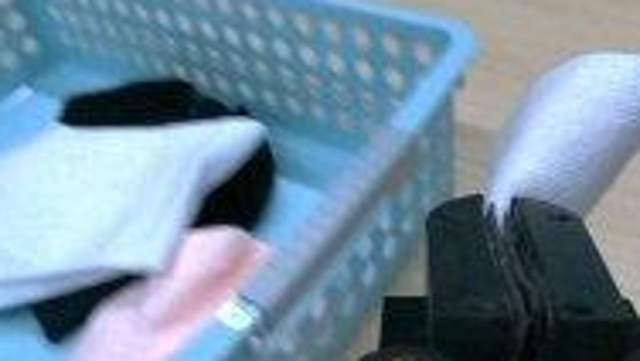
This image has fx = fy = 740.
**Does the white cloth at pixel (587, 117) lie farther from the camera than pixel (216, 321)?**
no

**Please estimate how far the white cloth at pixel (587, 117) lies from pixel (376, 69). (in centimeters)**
20.2 cm

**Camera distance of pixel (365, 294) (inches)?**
11.0 in

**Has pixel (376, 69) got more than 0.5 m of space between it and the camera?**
no

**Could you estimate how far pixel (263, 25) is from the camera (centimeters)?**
34.3 cm

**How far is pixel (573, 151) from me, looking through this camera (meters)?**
0.120 m

